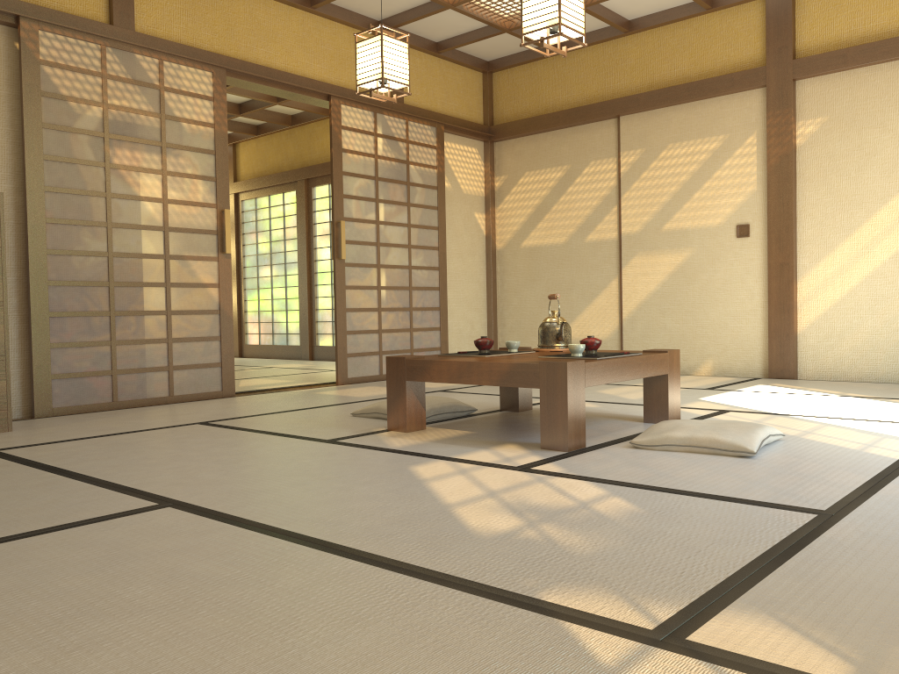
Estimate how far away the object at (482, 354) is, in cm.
385.3
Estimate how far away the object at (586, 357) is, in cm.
350.6
